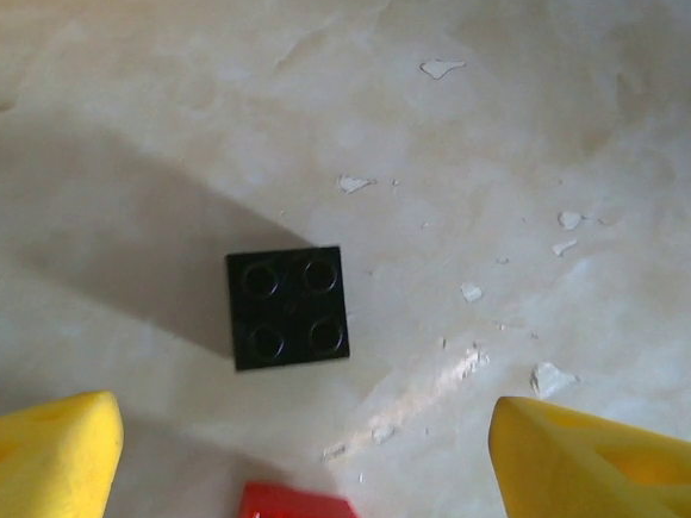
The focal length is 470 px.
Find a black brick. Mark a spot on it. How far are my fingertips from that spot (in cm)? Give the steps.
Where the fingertips would meet: at (305, 419), depth ~ 9.4 cm
Black brick: at (287, 306), depth ~ 12.5 cm
Forward = object depth - fingertip depth = 12.5 - 9.4 = 3.1 cm
Right of the fingertips ~ -0.5 cm
Down from the fingertips ~ -1.9 cm
Straight-line distance = sqrt(forward**2 + right**2 + down**2) = sqrt(3.1**2 + (-0.5)**2 + (-1.9)**2) = 3.7 cm
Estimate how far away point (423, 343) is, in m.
0.15
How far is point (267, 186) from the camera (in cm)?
14.8
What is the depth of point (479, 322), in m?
0.16
